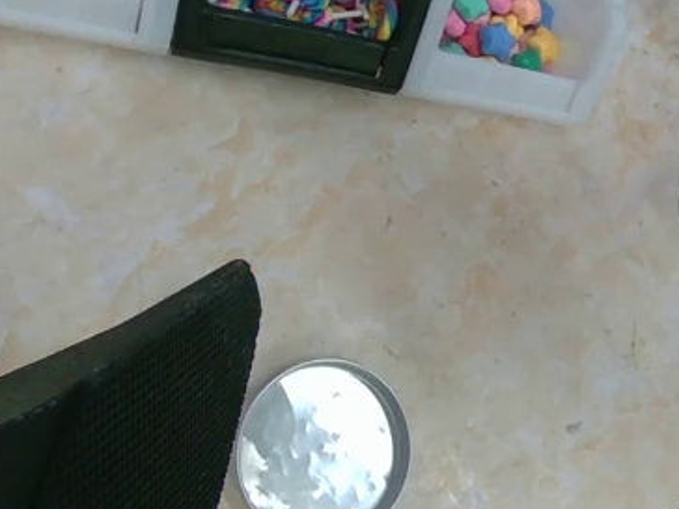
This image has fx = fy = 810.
Input: depth of point (651, 398)
Measure in millimetres. Digits only.
Output: 475
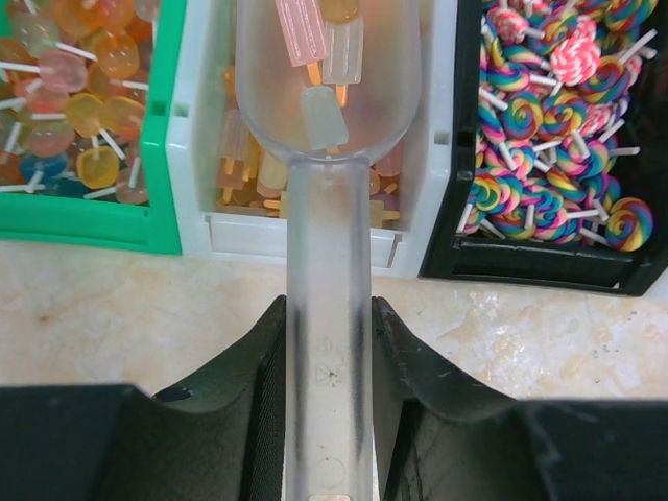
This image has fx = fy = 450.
Input: depth of point (565, 353)
Measure in millimetres. Digits only.
Output: 262
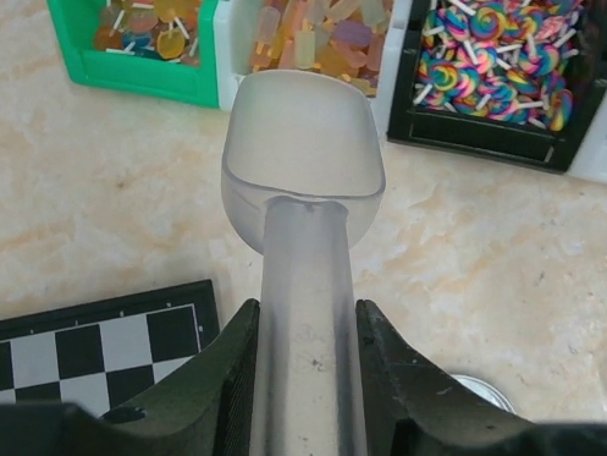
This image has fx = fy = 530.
Input: depth of point (275, 214)
Measure in millimetres. Digits only.
Output: 161
